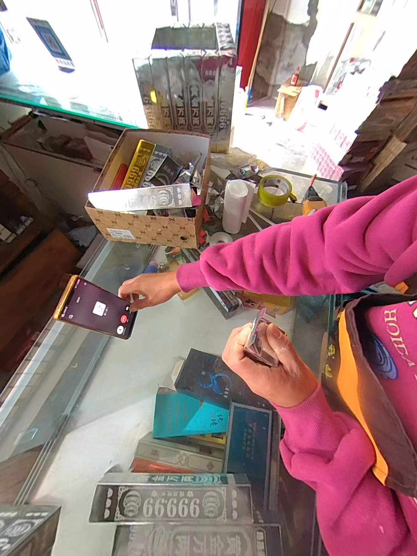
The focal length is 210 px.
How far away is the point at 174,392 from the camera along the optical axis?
22.00 inches

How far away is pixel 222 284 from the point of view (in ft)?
1.20

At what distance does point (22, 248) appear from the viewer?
105.5 centimetres

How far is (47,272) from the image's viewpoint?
46.21 inches

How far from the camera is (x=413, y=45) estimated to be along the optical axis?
103.9cm

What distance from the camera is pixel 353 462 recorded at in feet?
0.67

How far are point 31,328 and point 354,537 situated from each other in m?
1.48

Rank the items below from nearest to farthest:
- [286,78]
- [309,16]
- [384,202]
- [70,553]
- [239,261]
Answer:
[384,202], [239,261], [70,553], [309,16], [286,78]

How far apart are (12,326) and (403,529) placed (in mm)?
1502

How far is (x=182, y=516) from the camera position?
291 millimetres

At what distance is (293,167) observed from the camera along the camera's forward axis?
1891 mm

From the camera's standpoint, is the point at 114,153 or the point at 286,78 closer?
the point at 114,153

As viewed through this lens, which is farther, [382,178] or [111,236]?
[382,178]

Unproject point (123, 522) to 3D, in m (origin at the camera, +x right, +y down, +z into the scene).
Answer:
(-0.118, 0.339, 0.286)

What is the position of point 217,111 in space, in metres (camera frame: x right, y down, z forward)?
(0.025, -0.468, 0.579)

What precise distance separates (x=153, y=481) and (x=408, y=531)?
0.993ft

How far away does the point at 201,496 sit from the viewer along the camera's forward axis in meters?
0.30

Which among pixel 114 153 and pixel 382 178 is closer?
pixel 114 153

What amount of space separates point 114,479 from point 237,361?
0.966 feet

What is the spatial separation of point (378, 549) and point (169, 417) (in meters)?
0.43

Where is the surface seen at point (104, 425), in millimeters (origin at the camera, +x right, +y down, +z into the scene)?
(-275, 390, 546)

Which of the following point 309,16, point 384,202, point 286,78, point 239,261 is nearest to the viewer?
point 384,202

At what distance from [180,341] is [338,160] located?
1.74m
